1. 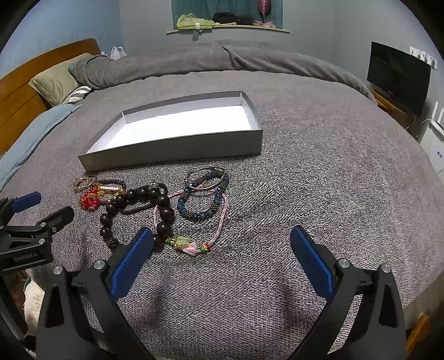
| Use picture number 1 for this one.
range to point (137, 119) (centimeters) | 35.4 |
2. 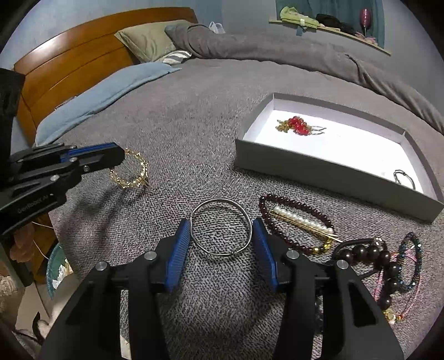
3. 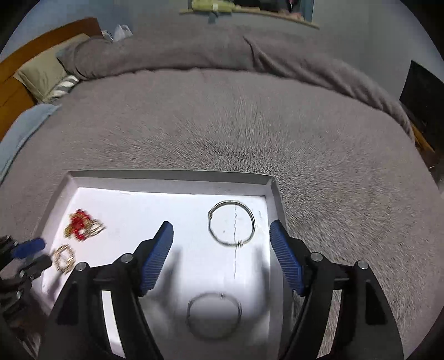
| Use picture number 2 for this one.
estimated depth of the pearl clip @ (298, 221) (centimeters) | 12.7 |
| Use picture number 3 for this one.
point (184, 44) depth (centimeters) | 46.7 |
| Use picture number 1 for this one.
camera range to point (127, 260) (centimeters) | 7.1 |
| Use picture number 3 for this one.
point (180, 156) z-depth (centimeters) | 23.2 |
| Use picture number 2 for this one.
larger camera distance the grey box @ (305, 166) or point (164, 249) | grey box @ (305, 166) |
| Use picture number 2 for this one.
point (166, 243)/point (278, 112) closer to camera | point (166, 243) |
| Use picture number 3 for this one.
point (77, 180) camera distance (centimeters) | 19.1 |
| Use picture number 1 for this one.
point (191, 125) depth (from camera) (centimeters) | 30.0 |
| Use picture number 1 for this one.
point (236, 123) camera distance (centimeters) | 28.7 |
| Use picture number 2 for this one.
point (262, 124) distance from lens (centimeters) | 24.0 |
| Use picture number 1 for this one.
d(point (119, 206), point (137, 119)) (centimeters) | 27.0 |
